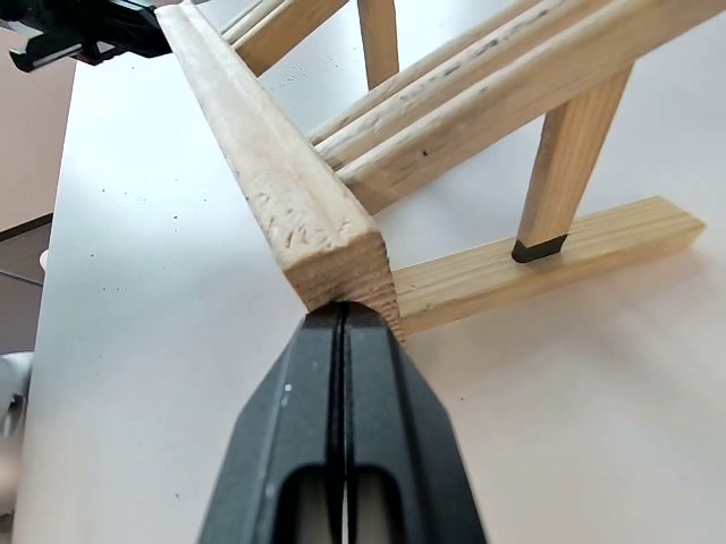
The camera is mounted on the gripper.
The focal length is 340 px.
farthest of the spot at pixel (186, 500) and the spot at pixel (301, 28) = spot at pixel (301, 28)
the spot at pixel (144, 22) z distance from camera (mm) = 222
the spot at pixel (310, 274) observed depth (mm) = 87
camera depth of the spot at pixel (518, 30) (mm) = 98
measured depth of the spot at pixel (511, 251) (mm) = 205
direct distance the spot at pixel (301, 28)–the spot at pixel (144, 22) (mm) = 105
